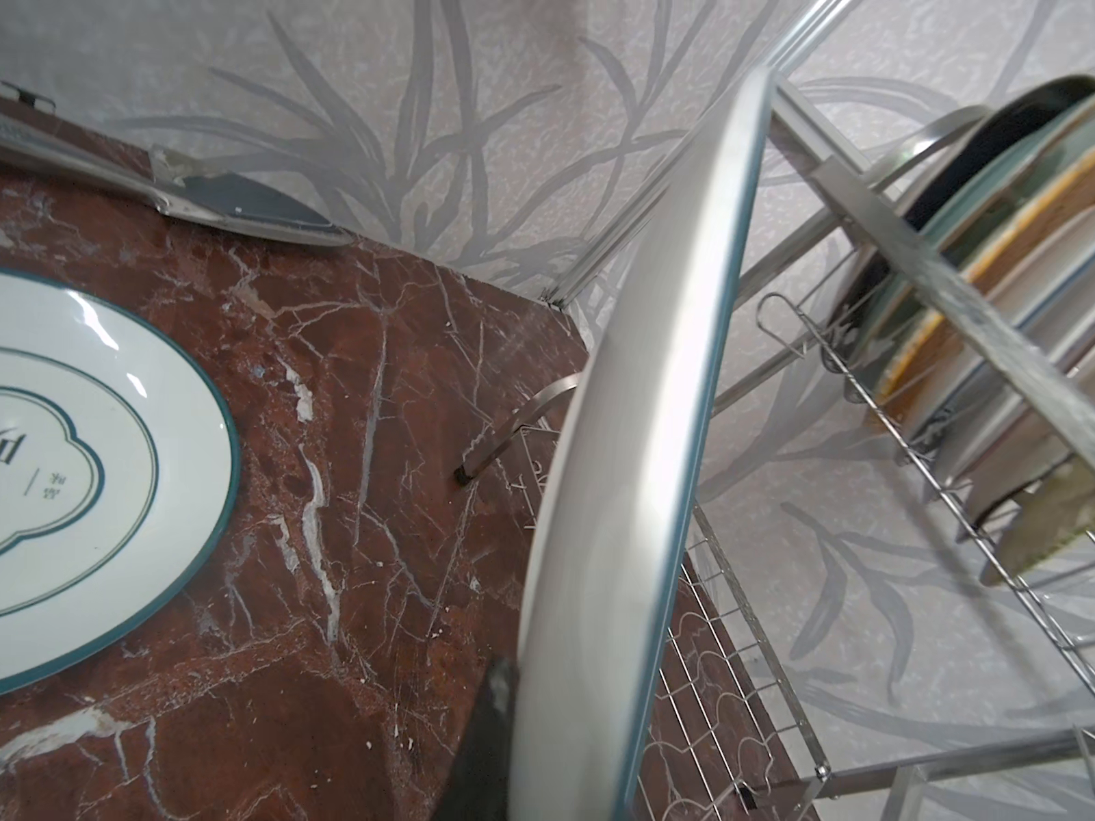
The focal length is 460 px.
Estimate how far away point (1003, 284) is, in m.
0.206
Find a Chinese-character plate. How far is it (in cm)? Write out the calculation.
Location: (64, 463)
Edge pixels: (61, 286), (61, 668)
Apparent span = 668 - 286 = 382 px
True span ~ 19.1 cm
Depth = focal length * true span / apparent span = 460 * 19.1 / 382 = 23.0 cm
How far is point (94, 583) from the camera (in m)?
0.212
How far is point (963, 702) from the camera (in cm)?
45.9
